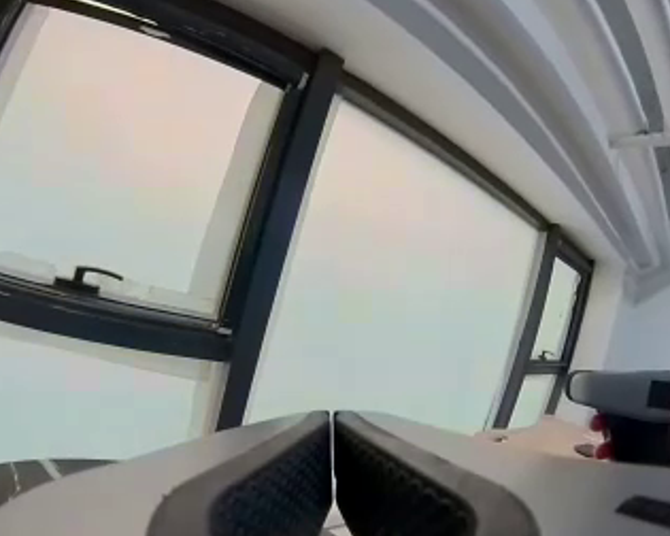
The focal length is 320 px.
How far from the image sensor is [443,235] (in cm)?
131.7

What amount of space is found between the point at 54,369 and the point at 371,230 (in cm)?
105.2

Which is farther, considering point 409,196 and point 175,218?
point 409,196

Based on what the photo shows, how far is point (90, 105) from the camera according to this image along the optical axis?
0.634 metres

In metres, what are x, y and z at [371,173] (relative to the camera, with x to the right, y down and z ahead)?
(0.127, -0.333, 1.094)

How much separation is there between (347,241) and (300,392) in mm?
544

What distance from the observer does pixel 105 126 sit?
2.183ft

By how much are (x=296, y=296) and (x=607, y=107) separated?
4.302ft

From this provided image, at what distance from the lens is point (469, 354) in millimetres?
1525

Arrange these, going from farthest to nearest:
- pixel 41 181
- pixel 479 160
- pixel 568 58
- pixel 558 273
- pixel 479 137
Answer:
pixel 558 273 → pixel 479 160 → pixel 479 137 → pixel 568 58 → pixel 41 181

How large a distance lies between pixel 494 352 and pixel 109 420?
5.769 ft

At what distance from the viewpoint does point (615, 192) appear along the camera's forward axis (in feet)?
4.894

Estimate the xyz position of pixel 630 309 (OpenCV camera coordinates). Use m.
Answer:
(2.682, 0.400, 2.310)

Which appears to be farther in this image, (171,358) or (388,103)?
(388,103)

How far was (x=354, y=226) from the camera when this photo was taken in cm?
108.7

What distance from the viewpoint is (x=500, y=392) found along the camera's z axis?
1729 millimetres

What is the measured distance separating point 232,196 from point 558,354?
2.502 meters

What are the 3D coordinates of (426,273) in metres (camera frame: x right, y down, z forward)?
(0.376, 0.023, 1.293)

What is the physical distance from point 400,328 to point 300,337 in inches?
17.11

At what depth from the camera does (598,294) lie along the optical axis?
208.3cm

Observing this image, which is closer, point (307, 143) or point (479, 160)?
point (307, 143)

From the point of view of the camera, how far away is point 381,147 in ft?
3.620

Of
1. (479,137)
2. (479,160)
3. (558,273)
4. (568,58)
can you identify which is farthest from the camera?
(558,273)
